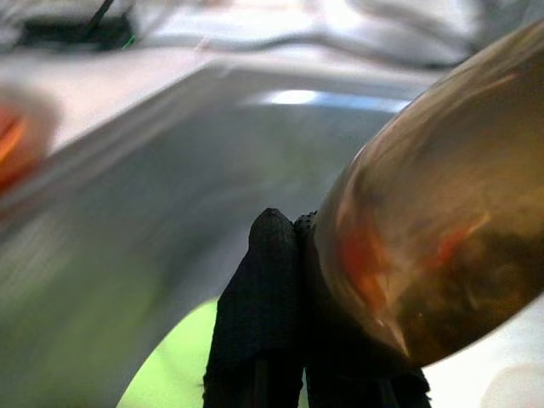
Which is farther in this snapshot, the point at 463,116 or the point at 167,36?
the point at 167,36

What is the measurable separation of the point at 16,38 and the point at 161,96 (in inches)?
10.98

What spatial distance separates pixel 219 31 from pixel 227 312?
379 mm

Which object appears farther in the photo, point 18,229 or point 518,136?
point 18,229

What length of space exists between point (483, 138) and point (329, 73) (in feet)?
0.784

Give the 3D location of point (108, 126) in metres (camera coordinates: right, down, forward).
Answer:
(-0.111, -0.050, 0.230)

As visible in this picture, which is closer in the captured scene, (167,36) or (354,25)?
(354,25)

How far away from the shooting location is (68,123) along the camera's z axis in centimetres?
23.7

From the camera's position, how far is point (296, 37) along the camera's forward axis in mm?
354

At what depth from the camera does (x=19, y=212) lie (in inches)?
6.54

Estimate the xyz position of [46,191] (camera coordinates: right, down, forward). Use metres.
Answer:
(-0.118, -0.005, 0.178)

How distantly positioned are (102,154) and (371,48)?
257 mm

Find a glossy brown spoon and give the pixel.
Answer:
[425, 256]

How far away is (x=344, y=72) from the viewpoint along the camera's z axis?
0.280 metres

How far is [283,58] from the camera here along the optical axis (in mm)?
323

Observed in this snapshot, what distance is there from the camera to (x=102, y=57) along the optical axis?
355 mm

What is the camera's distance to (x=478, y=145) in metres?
0.063

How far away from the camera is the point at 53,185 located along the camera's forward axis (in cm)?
18.2
